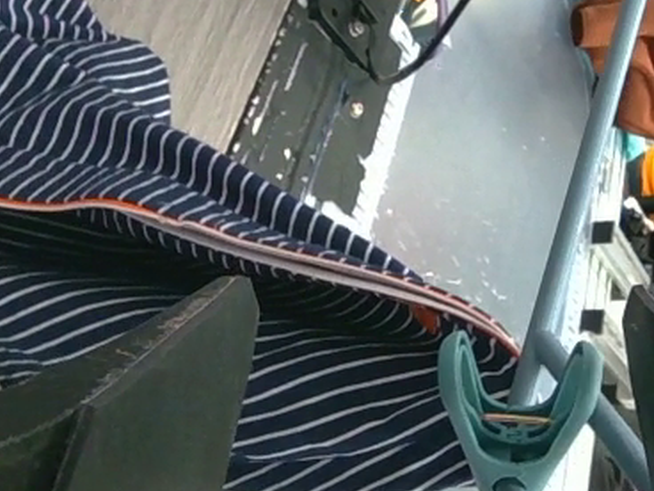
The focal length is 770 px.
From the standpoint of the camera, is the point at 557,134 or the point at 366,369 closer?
the point at 366,369

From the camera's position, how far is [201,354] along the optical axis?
12.0 cm

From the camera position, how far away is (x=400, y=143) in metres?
0.571

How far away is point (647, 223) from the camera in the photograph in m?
3.344

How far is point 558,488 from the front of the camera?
0.750 m

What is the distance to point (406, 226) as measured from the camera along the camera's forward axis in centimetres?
57.0

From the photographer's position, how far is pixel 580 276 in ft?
2.712

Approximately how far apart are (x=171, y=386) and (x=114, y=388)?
15 millimetres

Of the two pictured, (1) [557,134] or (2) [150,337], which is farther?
(1) [557,134]

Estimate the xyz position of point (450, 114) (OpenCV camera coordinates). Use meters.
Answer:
(0.104, -0.109, 0.631)

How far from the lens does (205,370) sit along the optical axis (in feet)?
0.399

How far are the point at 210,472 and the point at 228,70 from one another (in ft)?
1.133

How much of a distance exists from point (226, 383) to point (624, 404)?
0.916 m

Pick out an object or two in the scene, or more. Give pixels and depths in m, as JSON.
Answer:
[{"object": "clip", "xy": [510, 424], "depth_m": 0.161}]

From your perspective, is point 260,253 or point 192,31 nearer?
point 260,253

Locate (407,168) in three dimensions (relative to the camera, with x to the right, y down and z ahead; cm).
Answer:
(6.2, -5.8, 57.4)

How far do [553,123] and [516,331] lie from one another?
246 mm

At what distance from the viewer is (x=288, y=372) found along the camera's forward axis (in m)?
0.223
